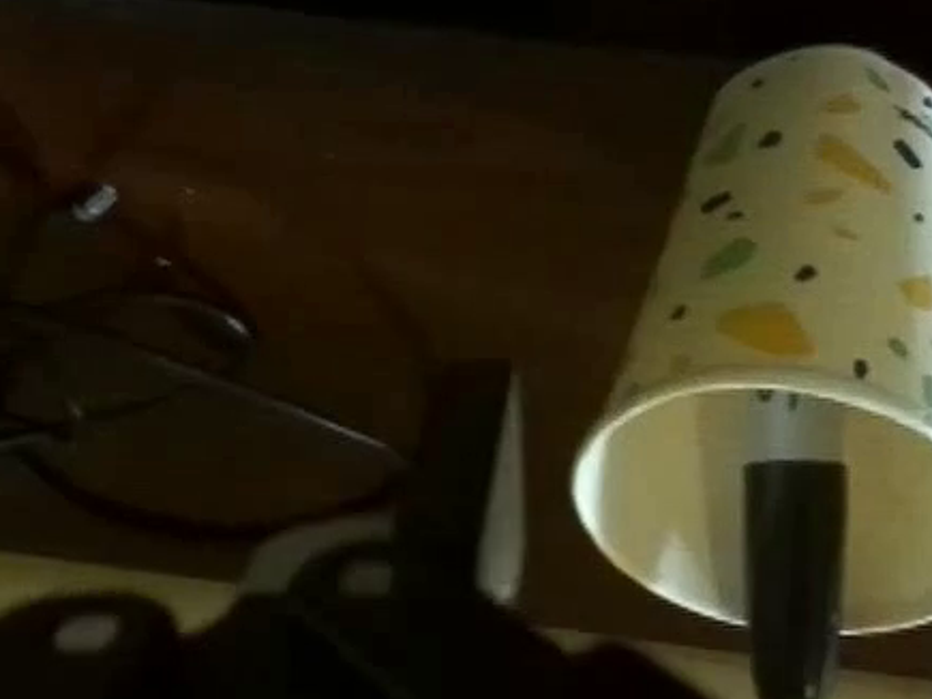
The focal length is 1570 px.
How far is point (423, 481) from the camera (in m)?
0.13
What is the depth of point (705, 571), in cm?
34.3
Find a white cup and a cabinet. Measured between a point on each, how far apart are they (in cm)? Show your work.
White cup: pixel (815, 260), depth: about 30.5 cm
Cabinet: pixel (478, 181), depth: about 42.0 cm
Offset in the image plane: about 8.0 cm
Depth offset = 42.0 - 30.5 = 11.5 cm
Straight-line distance = sqrt(offset in the image plane^2 + depth offset^2) = sqrt(8.0^2 + 11.5^2) = 14.0 cm
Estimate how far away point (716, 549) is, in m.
0.34
